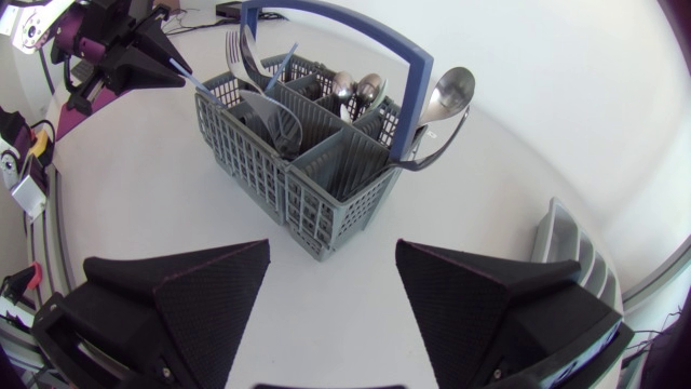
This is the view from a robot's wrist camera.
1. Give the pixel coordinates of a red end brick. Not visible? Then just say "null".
null
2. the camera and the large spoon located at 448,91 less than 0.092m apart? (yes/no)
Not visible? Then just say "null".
No.
